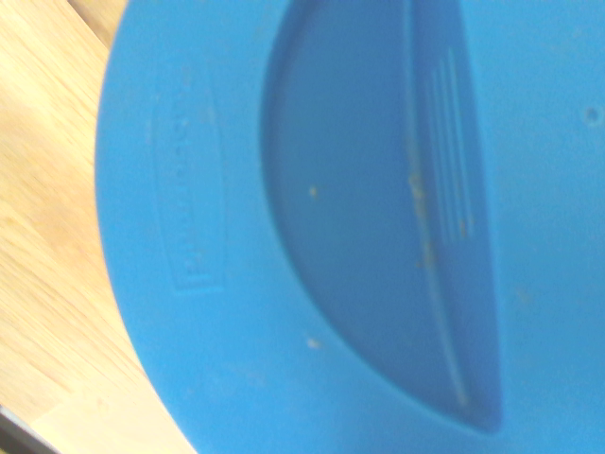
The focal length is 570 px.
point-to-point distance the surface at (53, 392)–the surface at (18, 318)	6 cm
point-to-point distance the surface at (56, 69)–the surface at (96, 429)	24 cm
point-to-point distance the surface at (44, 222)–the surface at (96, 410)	14 cm
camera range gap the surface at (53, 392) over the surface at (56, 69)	7 cm
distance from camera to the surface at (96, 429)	39 cm
